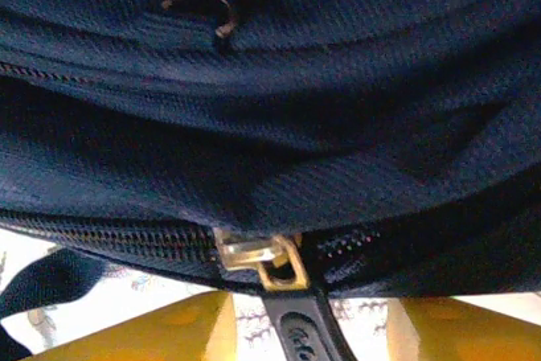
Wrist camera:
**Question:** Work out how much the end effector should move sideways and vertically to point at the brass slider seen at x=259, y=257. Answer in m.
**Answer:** 0.008 m left and 0.020 m up

